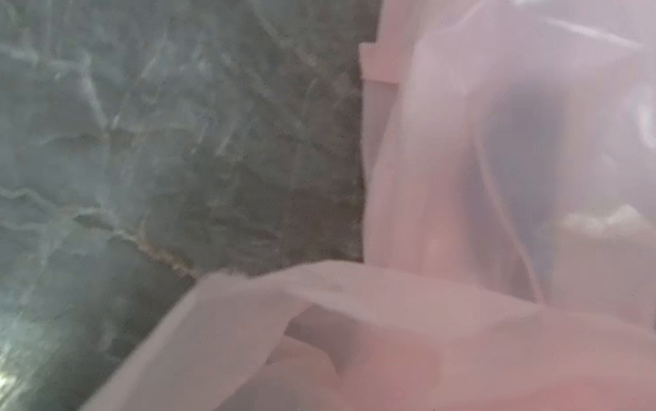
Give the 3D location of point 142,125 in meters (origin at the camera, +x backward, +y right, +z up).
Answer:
(-0.098, -0.041, 0.017)

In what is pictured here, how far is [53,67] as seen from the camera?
0.299 ft

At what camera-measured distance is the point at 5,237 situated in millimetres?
90

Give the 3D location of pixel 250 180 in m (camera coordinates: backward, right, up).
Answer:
(-0.107, -0.019, 0.006)

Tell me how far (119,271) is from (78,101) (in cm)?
3.5

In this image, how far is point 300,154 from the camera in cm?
11.1

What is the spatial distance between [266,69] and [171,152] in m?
0.029

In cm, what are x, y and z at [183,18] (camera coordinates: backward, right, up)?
(-10.0, -3.3, 4.0)

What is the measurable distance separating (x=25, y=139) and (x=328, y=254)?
72 mm

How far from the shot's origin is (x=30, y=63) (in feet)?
0.295

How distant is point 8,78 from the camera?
8.9 centimetres

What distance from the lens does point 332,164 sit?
4.49 inches

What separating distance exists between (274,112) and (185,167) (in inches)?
0.97

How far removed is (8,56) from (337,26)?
0.073 meters

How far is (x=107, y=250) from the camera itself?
0.096 m

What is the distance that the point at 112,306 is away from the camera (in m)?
0.097

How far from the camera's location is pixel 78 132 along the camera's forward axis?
94 millimetres
